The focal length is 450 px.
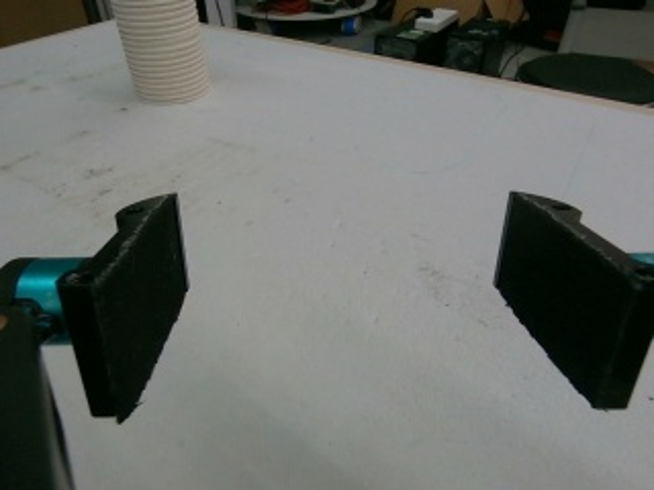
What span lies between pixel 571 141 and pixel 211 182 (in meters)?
0.274

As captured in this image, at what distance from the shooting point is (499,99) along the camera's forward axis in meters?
0.414

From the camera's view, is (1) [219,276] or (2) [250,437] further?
(1) [219,276]

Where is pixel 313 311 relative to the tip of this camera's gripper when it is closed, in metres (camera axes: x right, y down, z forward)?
(-0.010, 0.026, 0.103)

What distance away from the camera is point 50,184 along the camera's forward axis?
304mm

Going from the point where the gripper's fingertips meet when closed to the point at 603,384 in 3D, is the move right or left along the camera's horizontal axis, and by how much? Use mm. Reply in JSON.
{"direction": "right", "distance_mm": 45}

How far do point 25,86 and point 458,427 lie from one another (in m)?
0.522

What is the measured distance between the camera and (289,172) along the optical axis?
316 mm

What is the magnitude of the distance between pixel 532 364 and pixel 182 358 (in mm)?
152

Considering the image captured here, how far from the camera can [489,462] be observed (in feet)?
0.534

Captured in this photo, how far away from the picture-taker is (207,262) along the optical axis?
0.797 ft

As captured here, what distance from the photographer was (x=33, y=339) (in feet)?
0.202

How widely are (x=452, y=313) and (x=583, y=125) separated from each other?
0.830 feet

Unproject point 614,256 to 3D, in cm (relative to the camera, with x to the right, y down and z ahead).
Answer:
(5.0, 0.2, 8.0)

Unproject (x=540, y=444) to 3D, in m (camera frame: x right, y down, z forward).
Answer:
(0.079, 0.074, 0.168)

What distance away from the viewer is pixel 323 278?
23.3 cm

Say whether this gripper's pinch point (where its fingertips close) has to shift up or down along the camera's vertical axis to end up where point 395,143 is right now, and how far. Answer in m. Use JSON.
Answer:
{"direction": "up", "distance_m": 0.085}

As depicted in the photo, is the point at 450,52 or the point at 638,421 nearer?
the point at 638,421

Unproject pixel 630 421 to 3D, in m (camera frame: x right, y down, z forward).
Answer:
(0.116, 0.068, 0.175)

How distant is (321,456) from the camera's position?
0.163m

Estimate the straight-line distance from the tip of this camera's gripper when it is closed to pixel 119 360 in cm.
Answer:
5.6

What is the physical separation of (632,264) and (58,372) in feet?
0.684

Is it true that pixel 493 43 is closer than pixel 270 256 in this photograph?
No

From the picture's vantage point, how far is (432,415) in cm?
17.6

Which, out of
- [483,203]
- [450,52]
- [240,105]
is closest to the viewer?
[483,203]

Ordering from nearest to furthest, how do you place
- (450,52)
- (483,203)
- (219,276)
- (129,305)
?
1. (129,305)
2. (219,276)
3. (483,203)
4. (450,52)

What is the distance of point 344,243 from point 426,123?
172 millimetres
